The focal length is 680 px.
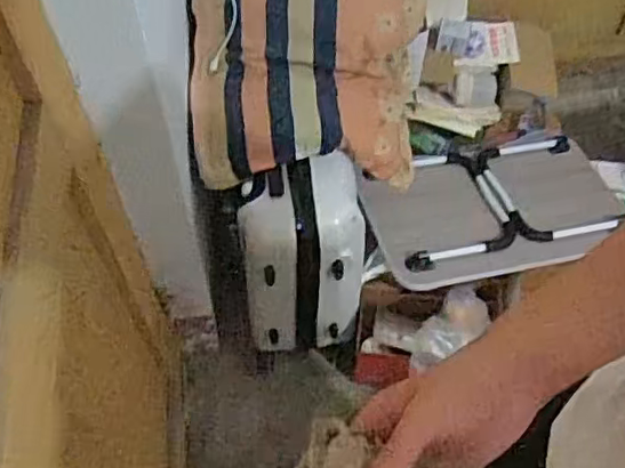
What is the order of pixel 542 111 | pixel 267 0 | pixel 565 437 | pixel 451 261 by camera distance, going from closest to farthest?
pixel 565 437 < pixel 267 0 < pixel 451 261 < pixel 542 111

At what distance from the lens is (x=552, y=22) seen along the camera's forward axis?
177.2cm

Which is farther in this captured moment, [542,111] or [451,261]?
[542,111]

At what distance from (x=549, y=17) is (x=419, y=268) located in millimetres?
810

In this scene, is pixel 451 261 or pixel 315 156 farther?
pixel 451 261

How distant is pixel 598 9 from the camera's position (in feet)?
5.931

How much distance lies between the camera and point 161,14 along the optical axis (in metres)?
1.145

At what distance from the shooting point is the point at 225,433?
1.450m

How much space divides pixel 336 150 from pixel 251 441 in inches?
26.42

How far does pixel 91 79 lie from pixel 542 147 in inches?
41.85

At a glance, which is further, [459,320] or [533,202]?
[533,202]

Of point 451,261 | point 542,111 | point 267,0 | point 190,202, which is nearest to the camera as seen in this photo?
point 267,0

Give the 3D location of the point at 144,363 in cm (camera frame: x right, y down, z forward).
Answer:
(-33.1, 25.4, 135.1)

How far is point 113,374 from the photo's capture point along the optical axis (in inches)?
51.16

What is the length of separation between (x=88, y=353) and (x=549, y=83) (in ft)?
4.428

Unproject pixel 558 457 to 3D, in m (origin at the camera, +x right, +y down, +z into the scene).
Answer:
(0.179, 0.163, 0.505)

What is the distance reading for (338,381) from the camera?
1547 mm

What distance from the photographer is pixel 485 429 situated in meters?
0.431

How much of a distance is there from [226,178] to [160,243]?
0.714ft

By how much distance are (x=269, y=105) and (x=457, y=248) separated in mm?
535

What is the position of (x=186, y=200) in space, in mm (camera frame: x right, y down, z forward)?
(-244, -66, 1324)

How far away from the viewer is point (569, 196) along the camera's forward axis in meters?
1.556

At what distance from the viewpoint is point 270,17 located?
1.179 meters
